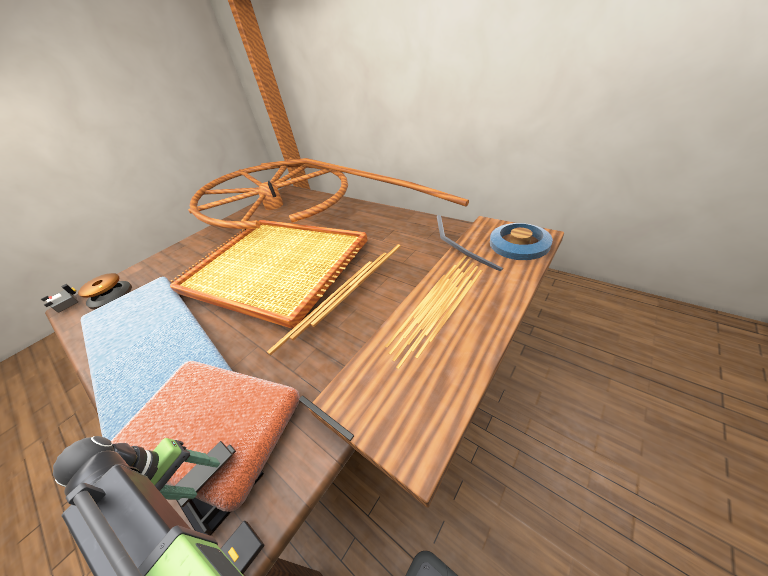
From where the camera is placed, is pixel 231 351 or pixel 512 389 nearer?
pixel 231 351

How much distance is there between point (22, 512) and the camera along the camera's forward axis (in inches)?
59.32

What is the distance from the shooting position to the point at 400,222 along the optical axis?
5.724 ft

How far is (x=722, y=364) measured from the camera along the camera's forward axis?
1.570 m

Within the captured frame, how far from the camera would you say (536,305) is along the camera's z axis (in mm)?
2058

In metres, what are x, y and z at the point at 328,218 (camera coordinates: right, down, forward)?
(-0.369, -0.463, 1.919)

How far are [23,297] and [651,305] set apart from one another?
15.772 feet

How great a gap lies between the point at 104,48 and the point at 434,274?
3288 millimetres

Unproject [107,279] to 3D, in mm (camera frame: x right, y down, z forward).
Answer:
(-1477, -45, 1539)

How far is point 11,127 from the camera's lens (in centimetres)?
209.7

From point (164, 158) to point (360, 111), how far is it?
2016 mm

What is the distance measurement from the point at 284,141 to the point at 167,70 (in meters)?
1.154

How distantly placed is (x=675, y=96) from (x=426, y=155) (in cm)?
145.4

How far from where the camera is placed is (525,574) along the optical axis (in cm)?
109.2

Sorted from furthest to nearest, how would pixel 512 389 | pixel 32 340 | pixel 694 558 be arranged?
1. pixel 32 340
2. pixel 512 389
3. pixel 694 558

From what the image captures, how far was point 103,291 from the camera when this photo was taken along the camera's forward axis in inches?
58.54

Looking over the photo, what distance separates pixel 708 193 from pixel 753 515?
1477 mm

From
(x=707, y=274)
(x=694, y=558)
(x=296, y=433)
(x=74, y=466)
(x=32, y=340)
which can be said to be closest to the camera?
(x=74, y=466)

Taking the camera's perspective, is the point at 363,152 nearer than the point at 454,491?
No

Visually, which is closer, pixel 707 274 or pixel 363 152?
pixel 707 274

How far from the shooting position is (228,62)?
3.028 m

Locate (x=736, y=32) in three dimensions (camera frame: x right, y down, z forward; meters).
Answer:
(1.468, -1.064, 1.201)

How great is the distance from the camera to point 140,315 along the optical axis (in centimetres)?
134.6
